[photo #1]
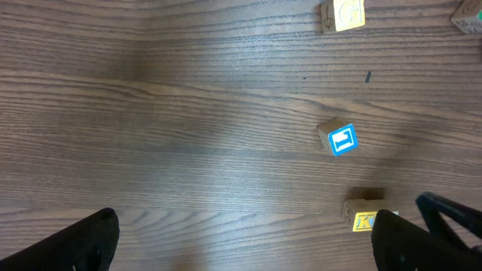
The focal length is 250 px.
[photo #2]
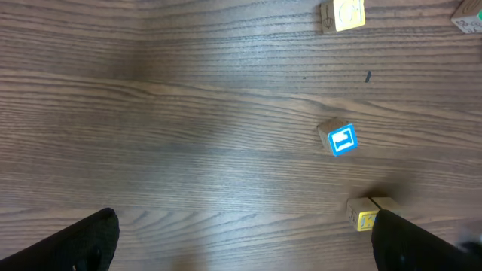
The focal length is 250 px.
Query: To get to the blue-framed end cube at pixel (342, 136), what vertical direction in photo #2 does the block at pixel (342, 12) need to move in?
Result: down
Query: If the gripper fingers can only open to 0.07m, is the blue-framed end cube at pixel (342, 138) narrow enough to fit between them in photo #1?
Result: yes
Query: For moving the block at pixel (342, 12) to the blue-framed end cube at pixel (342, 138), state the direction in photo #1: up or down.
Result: down
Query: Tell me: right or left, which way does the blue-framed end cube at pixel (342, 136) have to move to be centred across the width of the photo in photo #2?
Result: left
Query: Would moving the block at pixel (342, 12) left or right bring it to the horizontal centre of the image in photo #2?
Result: left
